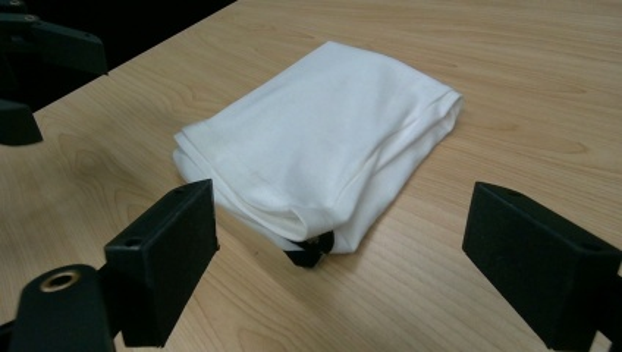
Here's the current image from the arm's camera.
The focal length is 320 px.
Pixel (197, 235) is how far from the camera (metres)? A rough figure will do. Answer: Around 0.08 metres
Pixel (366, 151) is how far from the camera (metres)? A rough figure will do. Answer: Around 0.21 metres
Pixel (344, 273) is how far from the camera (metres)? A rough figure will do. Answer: Around 0.18 metres
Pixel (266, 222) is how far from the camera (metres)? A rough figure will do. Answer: Around 0.18 metres
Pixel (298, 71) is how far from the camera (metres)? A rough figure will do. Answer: Around 0.29 metres
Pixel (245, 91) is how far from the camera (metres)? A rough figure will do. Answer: Around 0.34 metres
